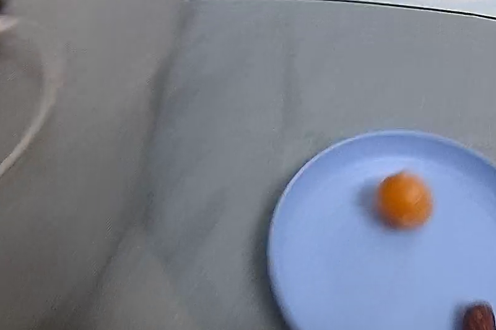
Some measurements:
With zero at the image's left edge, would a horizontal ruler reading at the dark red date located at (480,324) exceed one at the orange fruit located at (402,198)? yes
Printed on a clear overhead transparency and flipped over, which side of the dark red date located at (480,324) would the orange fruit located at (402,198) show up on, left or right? right
